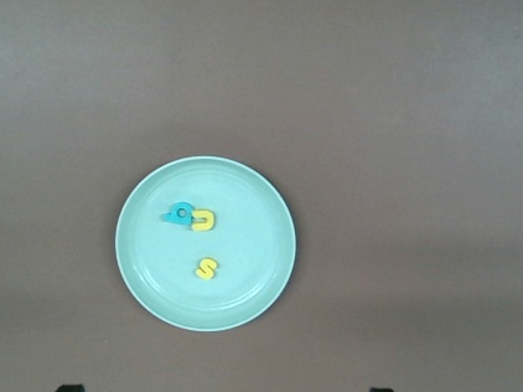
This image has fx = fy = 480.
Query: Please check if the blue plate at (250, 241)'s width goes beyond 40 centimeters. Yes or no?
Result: no
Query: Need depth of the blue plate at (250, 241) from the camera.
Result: About 549 millimeters from the camera.
